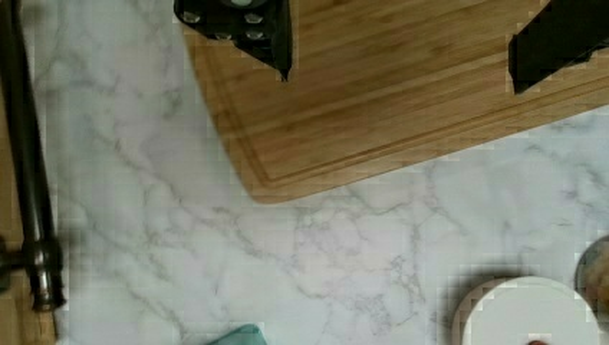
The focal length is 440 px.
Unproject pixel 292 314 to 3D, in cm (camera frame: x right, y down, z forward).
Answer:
(-1.8, 13.9, 42.1)

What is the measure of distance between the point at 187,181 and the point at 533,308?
0.324 metres

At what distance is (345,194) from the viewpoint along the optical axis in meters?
0.427

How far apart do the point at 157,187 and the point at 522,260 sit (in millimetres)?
358

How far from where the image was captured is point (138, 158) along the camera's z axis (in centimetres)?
43.3

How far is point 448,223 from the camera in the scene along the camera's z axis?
42.6 cm

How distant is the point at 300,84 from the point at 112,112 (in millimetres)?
187

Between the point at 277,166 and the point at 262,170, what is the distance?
0.015 metres

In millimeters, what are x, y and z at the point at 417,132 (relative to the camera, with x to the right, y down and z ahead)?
(100, -33, 420)

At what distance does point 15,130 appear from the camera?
13.52 inches

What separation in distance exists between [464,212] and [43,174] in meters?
0.368

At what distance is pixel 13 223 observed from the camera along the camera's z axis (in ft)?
1.272

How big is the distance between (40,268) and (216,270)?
14.5 centimetres

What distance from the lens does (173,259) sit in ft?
1.396

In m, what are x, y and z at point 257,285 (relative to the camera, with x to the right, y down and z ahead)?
(-0.051, 0.112, 0.422)

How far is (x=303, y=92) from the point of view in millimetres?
420

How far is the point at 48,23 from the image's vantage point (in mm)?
442

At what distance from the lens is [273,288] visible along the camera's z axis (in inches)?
16.61
